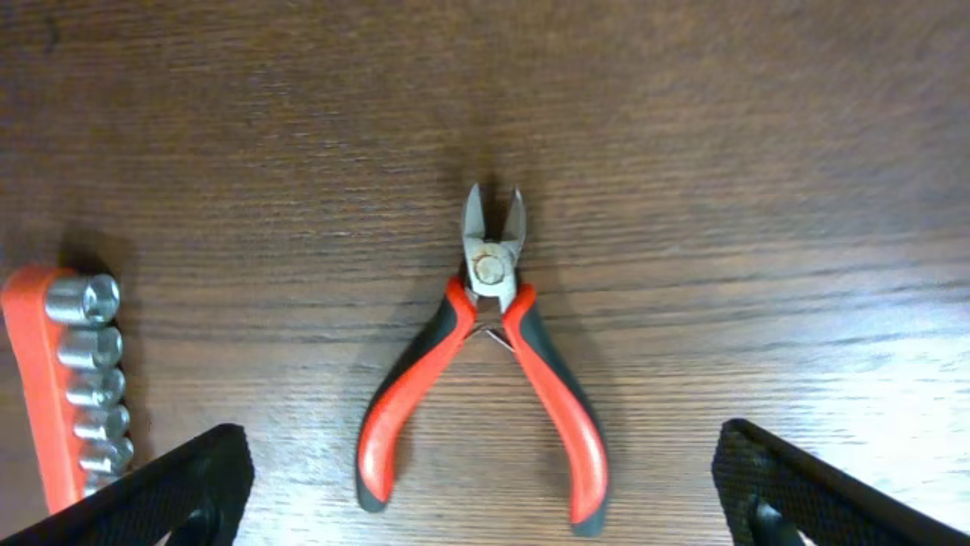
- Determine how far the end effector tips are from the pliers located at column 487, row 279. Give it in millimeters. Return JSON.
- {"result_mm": 49}
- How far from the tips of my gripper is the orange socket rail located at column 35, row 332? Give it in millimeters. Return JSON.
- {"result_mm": 139}
